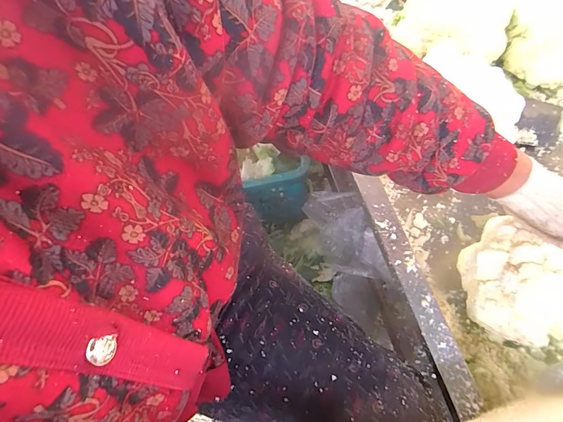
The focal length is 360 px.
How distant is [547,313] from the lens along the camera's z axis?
0.354m

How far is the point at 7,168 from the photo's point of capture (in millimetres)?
149

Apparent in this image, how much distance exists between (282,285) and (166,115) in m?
0.259

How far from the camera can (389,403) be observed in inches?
12.97

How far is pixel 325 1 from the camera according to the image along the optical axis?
0.241 meters

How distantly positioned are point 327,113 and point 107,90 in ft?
0.517

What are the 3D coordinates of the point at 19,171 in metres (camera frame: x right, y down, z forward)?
(-0.107, -0.016, 0.151)

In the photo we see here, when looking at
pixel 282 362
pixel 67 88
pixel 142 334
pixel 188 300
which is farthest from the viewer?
pixel 282 362

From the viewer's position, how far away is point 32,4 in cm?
13.8

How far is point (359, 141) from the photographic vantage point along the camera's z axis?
0.303 metres

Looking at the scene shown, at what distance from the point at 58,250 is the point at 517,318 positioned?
1.335ft

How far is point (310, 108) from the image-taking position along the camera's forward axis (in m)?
0.258

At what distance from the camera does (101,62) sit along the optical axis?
6.28 inches

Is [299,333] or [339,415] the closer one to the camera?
[339,415]

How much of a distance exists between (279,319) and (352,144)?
194 millimetres

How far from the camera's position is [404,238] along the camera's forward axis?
450mm

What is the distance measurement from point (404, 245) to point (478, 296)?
3.86 inches

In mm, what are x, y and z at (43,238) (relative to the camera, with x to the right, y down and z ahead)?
(-110, 13, 170)

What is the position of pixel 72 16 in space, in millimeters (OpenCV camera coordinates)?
(-81, -76, 143)

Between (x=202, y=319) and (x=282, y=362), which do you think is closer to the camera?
(x=202, y=319)

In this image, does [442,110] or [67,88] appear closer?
[67,88]

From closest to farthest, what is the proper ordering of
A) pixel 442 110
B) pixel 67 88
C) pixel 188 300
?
pixel 67 88 → pixel 188 300 → pixel 442 110

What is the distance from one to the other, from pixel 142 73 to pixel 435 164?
258 mm
